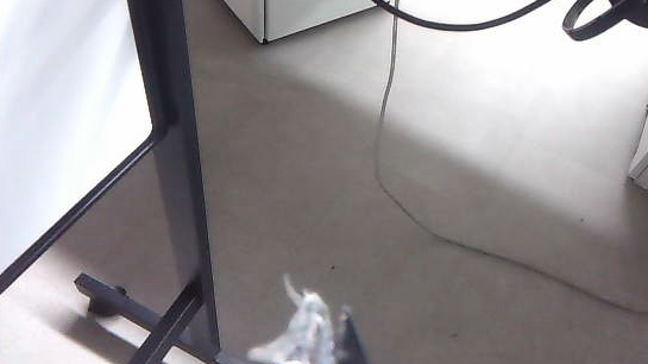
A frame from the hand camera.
Determine the left-right offset of the whiteboard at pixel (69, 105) from the fingertips.
Answer:
Left by 8.1 inches.
How much more forward travel do the fingers need to be level with the whiteboard?
Answer:
10.1 inches.
